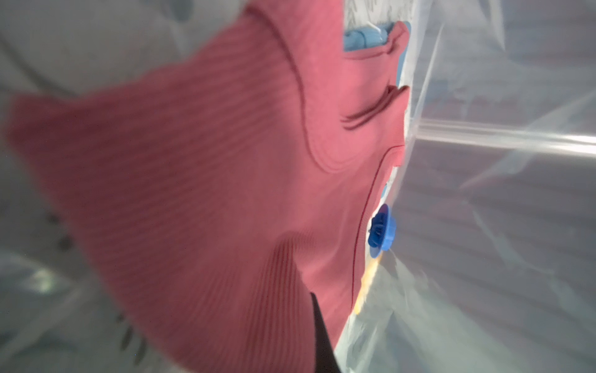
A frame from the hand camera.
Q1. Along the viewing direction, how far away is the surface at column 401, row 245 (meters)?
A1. The surface at column 401, row 245 has a depth from the camera of 0.534 m.

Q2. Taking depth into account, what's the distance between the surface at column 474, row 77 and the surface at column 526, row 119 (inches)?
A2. From the surface at column 474, row 77 to the surface at column 526, row 119 it is 6.6 in.

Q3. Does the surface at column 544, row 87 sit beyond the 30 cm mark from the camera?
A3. yep

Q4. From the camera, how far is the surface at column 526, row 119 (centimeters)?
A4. The camera is separated from the surface at column 526, row 119 by 47.4 cm.

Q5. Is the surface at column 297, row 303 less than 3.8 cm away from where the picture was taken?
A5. nope

